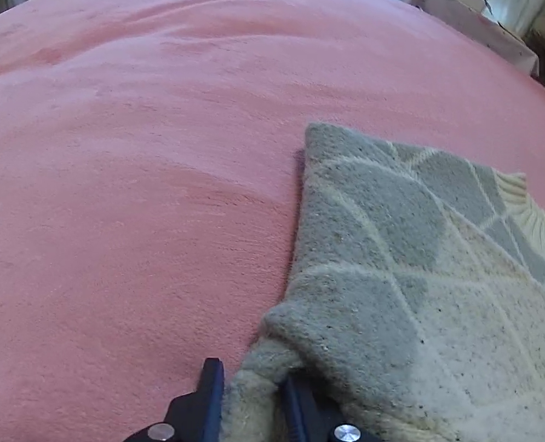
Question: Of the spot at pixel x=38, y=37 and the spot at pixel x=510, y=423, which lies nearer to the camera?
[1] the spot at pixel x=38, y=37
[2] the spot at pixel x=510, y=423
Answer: 2

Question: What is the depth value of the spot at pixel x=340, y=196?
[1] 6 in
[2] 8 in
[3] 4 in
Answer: 1

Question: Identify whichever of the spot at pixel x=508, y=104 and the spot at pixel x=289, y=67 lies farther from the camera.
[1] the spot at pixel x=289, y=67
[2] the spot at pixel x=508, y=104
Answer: 2

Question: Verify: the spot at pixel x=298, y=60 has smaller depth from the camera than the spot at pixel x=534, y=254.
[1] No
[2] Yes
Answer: 1

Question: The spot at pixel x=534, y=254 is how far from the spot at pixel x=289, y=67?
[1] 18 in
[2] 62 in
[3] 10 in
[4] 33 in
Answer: 3

